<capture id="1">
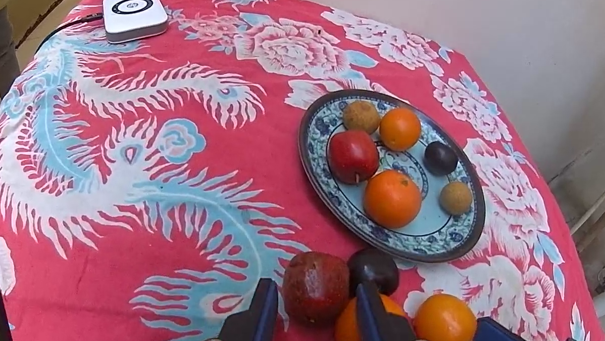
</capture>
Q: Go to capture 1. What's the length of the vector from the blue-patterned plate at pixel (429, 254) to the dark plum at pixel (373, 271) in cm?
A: Approx. 4.7 cm.
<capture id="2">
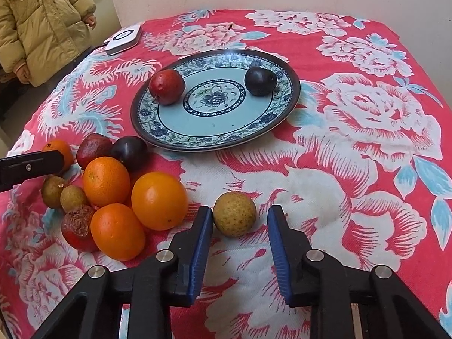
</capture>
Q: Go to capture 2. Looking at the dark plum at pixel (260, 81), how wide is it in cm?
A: Approx. 2.8 cm.
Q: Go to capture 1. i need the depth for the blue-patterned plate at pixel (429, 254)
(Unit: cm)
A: Approx. 17.3 cm.
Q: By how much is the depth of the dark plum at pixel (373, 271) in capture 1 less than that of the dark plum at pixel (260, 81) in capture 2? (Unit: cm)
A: 3.5 cm.
